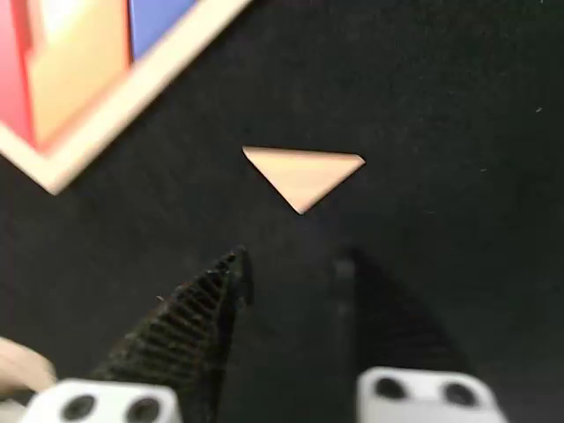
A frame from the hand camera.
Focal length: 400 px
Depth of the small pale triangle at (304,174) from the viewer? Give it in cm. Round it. ~17cm
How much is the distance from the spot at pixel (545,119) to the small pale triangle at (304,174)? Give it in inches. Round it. ~4in
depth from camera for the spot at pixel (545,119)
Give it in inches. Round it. ~7in
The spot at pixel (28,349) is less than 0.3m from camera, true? yes
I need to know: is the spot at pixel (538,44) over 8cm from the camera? yes
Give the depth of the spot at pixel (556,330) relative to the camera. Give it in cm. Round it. ~23cm
